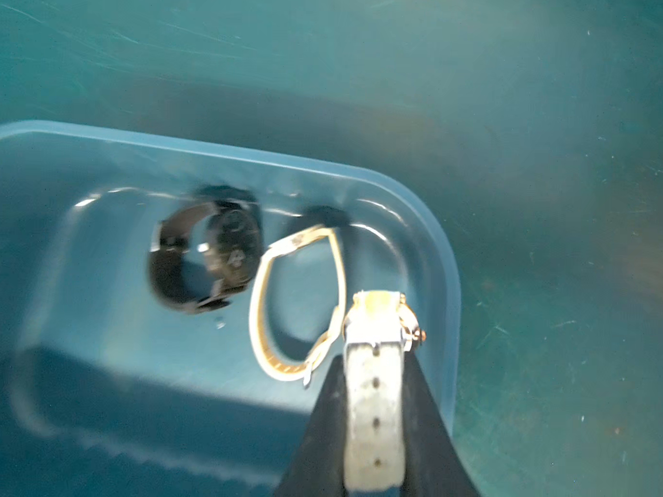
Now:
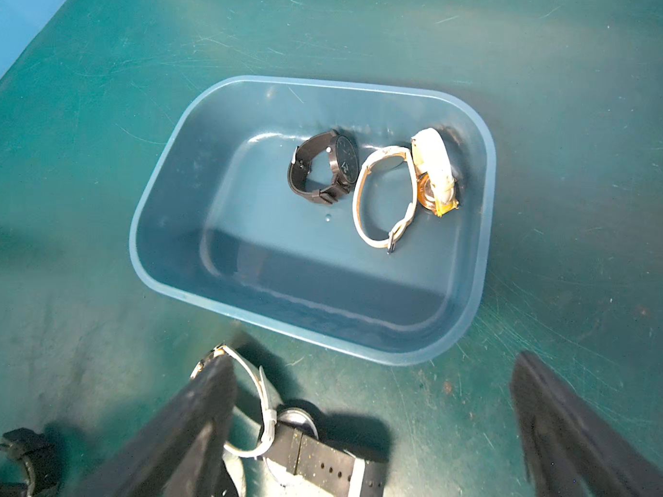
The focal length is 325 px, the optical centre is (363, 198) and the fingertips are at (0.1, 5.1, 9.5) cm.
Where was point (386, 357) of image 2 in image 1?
out of view
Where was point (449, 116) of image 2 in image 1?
[388, 200]
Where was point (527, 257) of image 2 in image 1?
[488, 367]
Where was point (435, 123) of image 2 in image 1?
[369, 200]
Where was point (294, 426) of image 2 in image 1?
out of view
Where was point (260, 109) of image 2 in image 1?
[90, 160]
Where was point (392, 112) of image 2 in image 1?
[304, 181]
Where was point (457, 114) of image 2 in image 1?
[399, 204]
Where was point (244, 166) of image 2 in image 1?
[82, 239]
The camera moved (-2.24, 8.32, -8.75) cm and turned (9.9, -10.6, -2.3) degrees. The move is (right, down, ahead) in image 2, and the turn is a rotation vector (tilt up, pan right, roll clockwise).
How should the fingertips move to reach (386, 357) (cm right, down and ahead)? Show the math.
Match in image 1: out of view, so can't triangulate
Depth ≈ 17.7 cm
Right of the camera ≈ 1.3 cm
Down from the camera ≈ 8.1 cm
Offset = (right, down, depth) - fingertips = (1.3, 8.1, 17.7) - (0.1, 5.1, 9.5) = (1.2, 3.0, 8.2) cm
Between the fingers? no
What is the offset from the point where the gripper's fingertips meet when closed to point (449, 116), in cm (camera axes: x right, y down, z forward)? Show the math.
Match in image 1: (388, 200)
Lens distortion: small
Without the rotation = (388, 200) rotated by (-9.9, 10.6, 2.3) degrees = (450, 260)
Parallax in y = 260 - 116 = 144 px
Pixels from centre = 260 - 198 = 62 px
Depth = (focal length × move down - pixels from centre × move ahead) / parallax = (325 × 8.32 - 62 × (-8.75)) / 144 = (2704 - (-542.5)) / 144 = 3246.5 / 144 = 22.5 cm
Right of the camera ≈ 6.0 cm
Down from the camera ≈ -5.3 cm
Offset = (right, down, depth) - fingertips = (6.0, -5.3, 22.5) - (0.1, 5.1, 9.5) = (5.9, -10.4, 13.0) cm
Between the fingers? no
